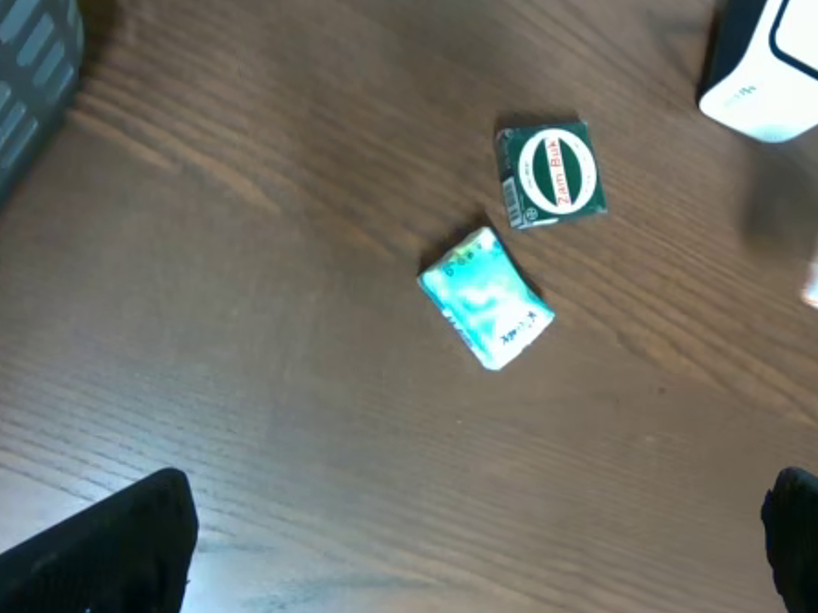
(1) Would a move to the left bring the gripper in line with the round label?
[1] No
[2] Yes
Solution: [1] No
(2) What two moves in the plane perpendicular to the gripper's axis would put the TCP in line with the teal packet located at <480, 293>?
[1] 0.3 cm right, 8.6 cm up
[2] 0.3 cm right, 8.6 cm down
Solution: [2] 0.3 cm right, 8.6 cm down
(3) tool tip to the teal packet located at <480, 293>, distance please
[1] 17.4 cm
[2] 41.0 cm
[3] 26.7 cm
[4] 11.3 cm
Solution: [3] 26.7 cm
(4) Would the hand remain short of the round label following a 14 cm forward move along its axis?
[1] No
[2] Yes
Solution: [2] Yes
